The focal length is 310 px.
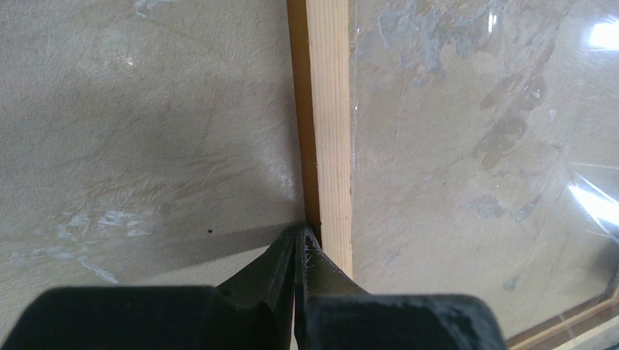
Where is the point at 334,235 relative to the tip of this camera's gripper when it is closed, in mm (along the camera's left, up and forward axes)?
(-18, -3, 6)

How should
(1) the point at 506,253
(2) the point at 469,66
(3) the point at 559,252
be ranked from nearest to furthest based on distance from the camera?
(2) the point at 469,66 < (1) the point at 506,253 < (3) the point at 559,252

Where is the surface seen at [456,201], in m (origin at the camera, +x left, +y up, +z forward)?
(-0.085, -0.014, 0.185)

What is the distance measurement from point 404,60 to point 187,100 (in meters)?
0.092

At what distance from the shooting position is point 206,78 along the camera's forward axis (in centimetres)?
11.2

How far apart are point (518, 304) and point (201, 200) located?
27.7 centimetres

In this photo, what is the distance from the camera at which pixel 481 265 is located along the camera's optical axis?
0.221 meters

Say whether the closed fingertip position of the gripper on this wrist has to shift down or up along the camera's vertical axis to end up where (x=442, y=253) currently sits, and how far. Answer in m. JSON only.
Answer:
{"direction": "down", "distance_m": 0.023}

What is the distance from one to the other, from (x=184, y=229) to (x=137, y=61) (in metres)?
0.066

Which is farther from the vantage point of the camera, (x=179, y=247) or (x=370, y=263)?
(x=370, y=263)

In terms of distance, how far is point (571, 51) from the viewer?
17.2 centimetres

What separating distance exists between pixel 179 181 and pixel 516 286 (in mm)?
267

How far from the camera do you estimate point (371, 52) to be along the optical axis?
130mm

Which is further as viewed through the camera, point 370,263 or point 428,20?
point 370,263

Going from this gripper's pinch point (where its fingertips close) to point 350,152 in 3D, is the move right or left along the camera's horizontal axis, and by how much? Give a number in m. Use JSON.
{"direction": "right", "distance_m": 0.024}

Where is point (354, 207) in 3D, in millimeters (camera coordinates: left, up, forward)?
(-20, -15, 159)

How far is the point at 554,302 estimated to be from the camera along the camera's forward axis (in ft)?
0.947

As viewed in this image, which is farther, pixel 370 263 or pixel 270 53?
pixel 370 263

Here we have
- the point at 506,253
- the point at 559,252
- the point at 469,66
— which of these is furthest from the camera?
the point at 559,252

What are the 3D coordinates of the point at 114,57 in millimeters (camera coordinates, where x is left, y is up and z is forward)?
(64, 39, 100)

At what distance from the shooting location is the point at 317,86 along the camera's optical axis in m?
0.120

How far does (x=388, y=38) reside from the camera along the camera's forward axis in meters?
0.131

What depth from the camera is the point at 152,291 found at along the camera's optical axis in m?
0.033

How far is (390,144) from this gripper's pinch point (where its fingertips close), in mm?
61

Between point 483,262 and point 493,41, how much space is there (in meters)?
0.148

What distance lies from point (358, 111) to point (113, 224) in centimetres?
11.0

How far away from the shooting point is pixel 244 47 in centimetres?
11.3
